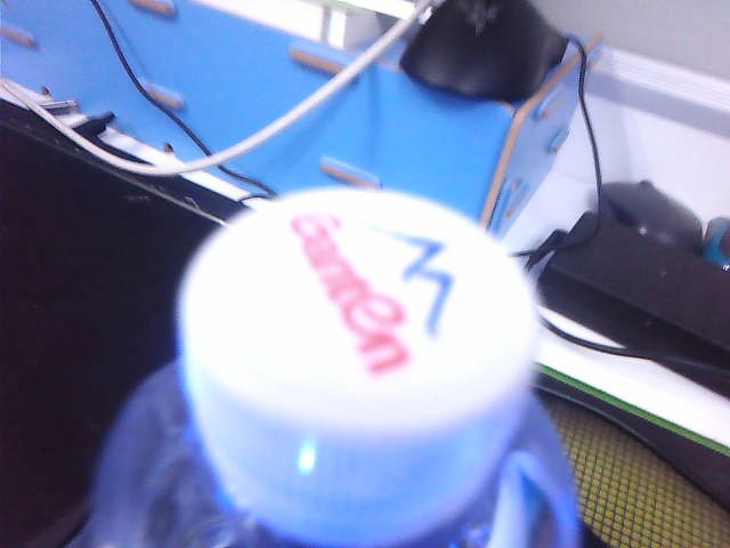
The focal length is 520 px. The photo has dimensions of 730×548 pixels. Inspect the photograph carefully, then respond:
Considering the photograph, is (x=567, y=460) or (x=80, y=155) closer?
(x=567, y=460)

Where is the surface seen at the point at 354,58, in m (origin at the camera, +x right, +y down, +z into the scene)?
(-0.009, -0.111, 0.270)

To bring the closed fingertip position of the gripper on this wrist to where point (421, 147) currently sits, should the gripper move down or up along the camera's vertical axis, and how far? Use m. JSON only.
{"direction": "up", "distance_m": 0.101}

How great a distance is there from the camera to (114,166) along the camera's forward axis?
331 mm

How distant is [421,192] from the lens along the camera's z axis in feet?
0.917

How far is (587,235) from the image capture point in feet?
1.055

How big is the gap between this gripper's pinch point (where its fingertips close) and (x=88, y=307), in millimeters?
191

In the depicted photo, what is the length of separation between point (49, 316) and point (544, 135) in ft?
0.917

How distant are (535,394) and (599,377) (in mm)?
42

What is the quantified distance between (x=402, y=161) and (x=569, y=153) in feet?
0.684

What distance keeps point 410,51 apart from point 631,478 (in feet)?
0.721

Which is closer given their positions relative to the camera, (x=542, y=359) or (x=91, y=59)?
(x=542, y=359)

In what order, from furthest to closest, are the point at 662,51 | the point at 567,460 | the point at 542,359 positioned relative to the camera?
the point at 662,51 > the point at 542,359 > the point at 567,460

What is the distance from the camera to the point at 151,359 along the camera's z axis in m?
0.224

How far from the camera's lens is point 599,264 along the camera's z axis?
30.3 centimetres

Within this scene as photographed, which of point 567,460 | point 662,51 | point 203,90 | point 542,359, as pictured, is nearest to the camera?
point 567,460

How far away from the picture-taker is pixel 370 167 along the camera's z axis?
0.947 feet

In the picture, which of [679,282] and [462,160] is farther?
[679,282]

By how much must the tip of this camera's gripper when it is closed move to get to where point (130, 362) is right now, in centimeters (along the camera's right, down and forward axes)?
(-9.3, 0.1, 12.6)

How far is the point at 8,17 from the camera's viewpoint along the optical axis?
1.270ft

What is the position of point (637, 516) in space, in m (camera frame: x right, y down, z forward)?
(0.111, 0.102, 0.218)

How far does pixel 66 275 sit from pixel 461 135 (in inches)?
8.03

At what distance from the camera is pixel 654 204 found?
1.205 ft

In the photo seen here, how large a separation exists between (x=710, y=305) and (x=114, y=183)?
35.4 cm

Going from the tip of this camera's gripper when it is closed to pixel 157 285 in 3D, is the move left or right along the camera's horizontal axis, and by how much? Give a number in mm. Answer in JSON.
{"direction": "left", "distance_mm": 96}

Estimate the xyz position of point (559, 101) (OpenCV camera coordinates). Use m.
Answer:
(0.110, -0.100, 0.305)

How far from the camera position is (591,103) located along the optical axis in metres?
0.401
